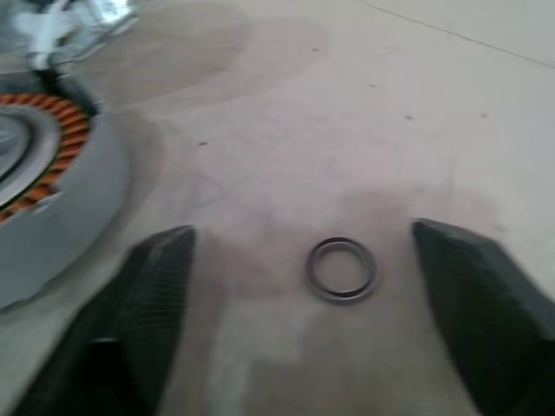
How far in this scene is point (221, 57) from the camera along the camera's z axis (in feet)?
0.56

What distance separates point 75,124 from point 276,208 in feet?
0.23

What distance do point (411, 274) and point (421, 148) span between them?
5.3cm

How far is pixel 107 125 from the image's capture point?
0.11 m

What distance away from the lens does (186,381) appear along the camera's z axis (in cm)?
8.4

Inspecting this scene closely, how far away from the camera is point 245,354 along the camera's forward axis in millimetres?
88

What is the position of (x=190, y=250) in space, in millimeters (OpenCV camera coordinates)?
(-24, 13, 99)

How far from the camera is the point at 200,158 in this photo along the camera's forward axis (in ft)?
0.43

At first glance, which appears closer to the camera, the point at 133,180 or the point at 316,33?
the point at 133,180

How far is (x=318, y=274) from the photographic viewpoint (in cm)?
9.9

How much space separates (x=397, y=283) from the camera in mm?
96

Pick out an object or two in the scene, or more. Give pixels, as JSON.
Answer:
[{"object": "tiny metal washer ring", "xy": [342, 269]}]

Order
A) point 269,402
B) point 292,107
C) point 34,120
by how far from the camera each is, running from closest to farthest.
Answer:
point 269,402 < point 34,120 < point 292,107

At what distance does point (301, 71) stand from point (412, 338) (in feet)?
0.41

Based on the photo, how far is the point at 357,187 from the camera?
4.66 inches

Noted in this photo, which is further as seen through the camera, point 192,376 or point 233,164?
point 233,164

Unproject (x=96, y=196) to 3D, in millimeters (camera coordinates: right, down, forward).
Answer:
(-54, -3, 103)

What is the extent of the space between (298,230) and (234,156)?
0.04m
